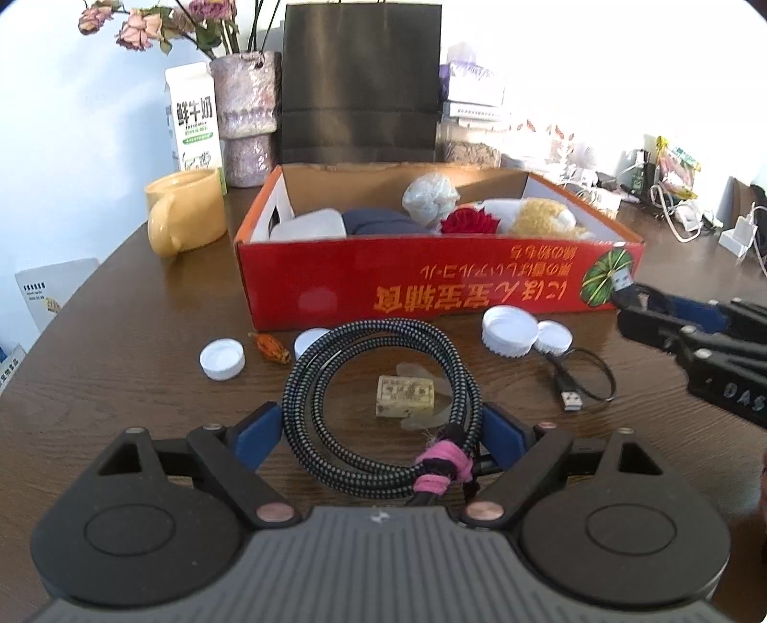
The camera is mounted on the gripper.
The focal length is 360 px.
Prompt: Based on the image, is the small yellow bar less than 70 mm across? Write 1 for yes and 0 for no.
Response: 1

Prompt: What horizontal direction, left or right, takes the orange bud to the small yellow bar in this picture?
Response: Right

Prompt: The box at (431, 282) is the target. Which way does the orange bud have to move in the image to reach it, right or left?
Response: Right

